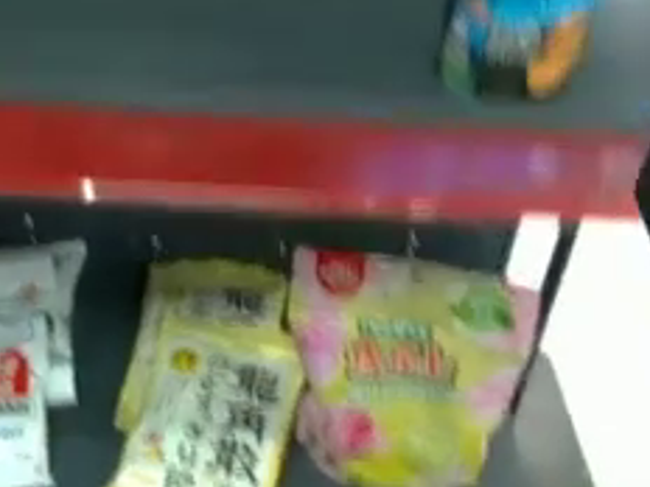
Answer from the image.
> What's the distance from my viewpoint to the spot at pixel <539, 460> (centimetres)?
139.7 centimetres
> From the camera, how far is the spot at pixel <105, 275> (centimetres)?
87.6 centimetres
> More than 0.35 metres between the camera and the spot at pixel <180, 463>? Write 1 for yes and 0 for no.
1
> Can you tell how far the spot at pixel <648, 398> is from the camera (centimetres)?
156.1 centimetres
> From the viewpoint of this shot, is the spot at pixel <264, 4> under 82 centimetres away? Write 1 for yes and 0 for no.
1
